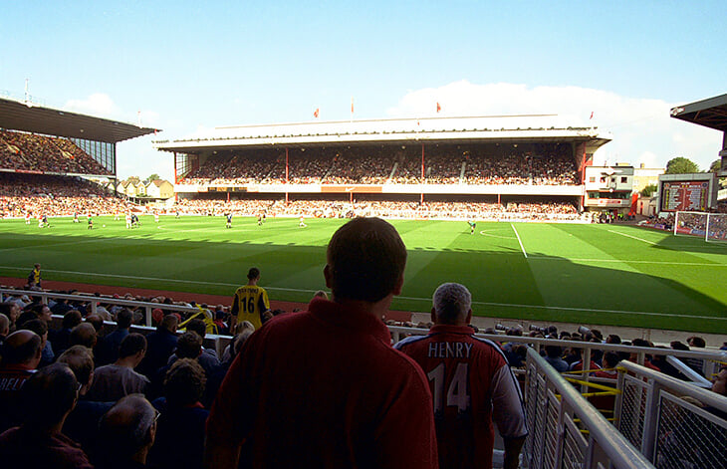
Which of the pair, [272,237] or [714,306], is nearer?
[714,306]

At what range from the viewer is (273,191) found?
6662 cm

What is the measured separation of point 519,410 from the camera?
2.71 meters

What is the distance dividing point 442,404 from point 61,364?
2.41 meters

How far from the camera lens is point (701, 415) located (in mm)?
2186

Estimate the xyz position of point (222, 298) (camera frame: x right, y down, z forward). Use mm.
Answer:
(-4715, 2132, 14305)

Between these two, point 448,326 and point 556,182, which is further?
point 556,182

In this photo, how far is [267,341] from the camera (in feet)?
5.13

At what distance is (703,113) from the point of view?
134ft

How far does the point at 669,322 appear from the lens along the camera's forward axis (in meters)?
12.0

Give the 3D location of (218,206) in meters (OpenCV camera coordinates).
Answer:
(-22.05, -4.24, 65.06)

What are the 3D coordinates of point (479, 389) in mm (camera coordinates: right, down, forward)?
(738, 988, 2719)

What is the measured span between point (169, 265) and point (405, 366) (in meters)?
20.4

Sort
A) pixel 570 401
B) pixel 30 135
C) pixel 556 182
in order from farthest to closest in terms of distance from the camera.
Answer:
pixel 30 135
pixel 556 182
pixel 570 401

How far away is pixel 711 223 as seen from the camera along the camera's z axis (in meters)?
33.8

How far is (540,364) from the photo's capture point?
290 cm

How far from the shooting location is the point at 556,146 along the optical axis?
61.8m

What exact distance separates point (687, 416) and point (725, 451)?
0.74 ft

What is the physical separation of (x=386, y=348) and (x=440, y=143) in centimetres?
6365

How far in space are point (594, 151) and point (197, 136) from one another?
6254cm

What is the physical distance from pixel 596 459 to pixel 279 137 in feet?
220

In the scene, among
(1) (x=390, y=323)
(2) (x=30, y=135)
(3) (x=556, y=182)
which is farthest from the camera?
(2) (x=30, y=135)

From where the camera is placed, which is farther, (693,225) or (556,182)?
(556,182)
